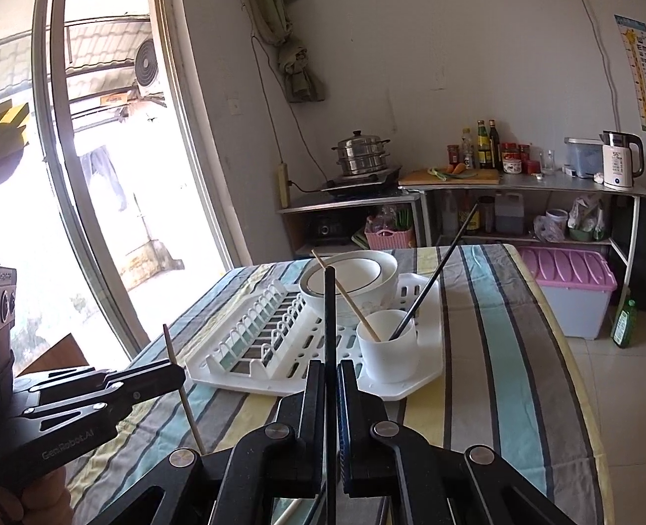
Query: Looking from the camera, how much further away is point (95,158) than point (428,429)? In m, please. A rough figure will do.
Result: Approximately 1.8 m.
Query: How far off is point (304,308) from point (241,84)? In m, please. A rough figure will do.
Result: Approximately 1.3 m.
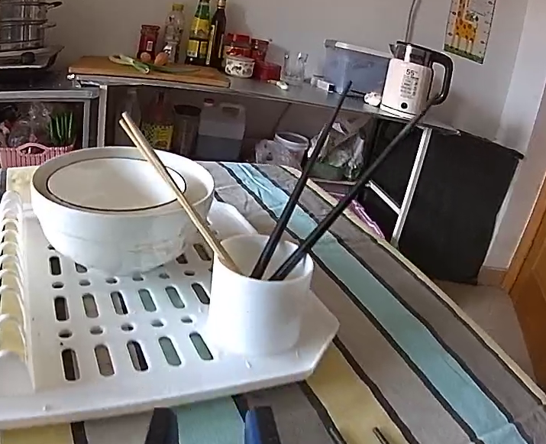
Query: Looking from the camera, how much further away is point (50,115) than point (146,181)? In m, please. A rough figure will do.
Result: Approximately 0.8 m.
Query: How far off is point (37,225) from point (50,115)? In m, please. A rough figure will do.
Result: Approximately 0.9 m.
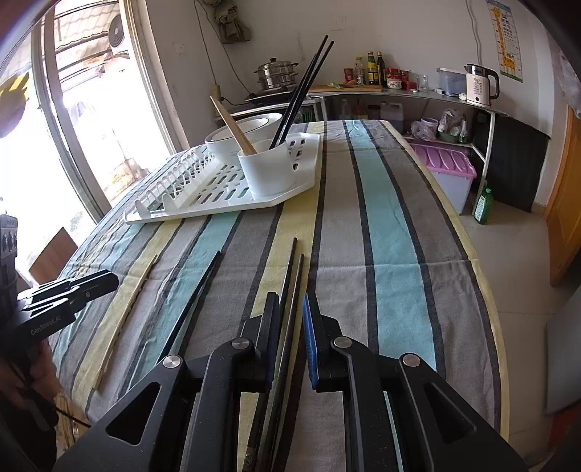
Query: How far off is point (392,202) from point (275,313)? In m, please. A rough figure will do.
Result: Approximately 0.2 m.
